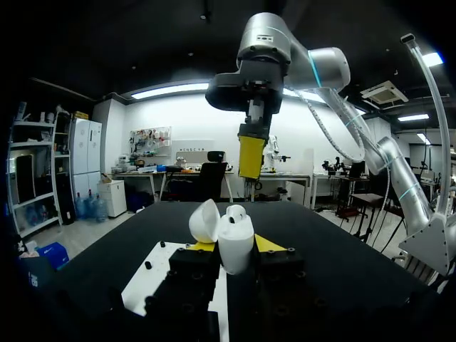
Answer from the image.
(1) Hey, how wide's the case?
Solution: Side to side, the width of the case is about 2.7 cm.
